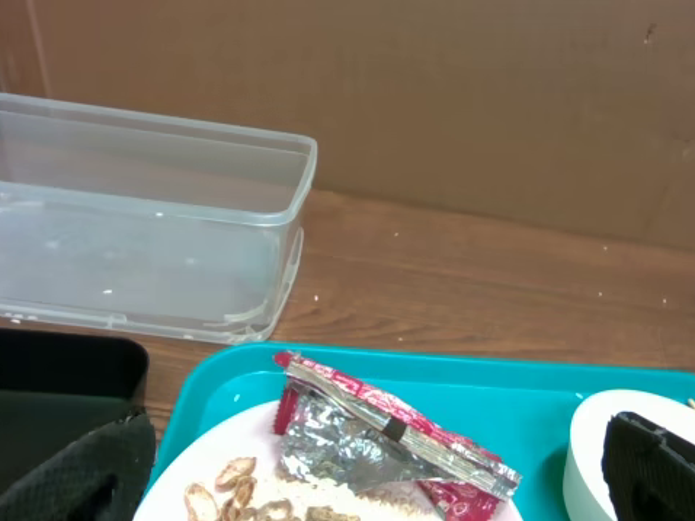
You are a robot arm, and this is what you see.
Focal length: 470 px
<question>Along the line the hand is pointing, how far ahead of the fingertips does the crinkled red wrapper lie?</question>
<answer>Around 91 mm to go.</answer>
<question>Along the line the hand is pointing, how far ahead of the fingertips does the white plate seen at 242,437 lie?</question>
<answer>Around 122 mm to go.</answer>
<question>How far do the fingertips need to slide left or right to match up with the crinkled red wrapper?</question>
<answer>Just about 42 mm to the right.</answer>
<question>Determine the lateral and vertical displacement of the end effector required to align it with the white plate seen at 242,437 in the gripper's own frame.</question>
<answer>The gripper should go 77 mm to the left and 130 mm down.</answer>
